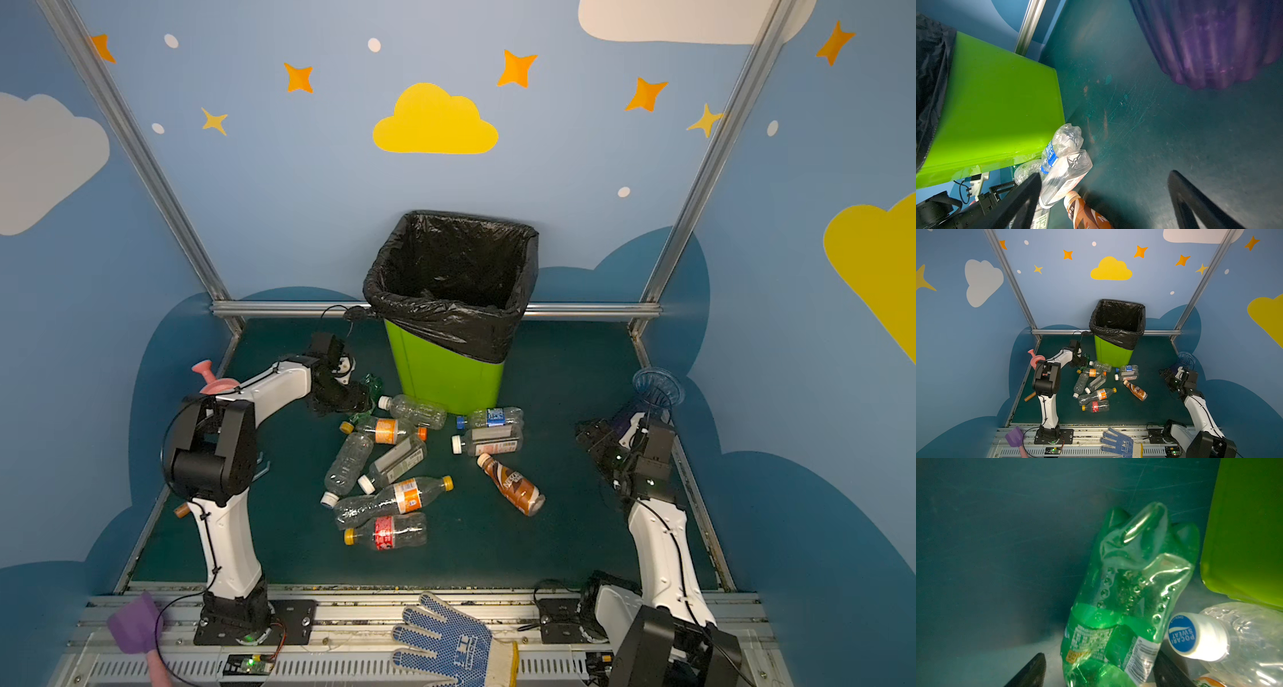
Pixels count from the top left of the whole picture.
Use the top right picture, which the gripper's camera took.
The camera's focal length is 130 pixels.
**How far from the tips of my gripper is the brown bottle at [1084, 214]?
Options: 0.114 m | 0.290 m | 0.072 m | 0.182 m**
0.182 m

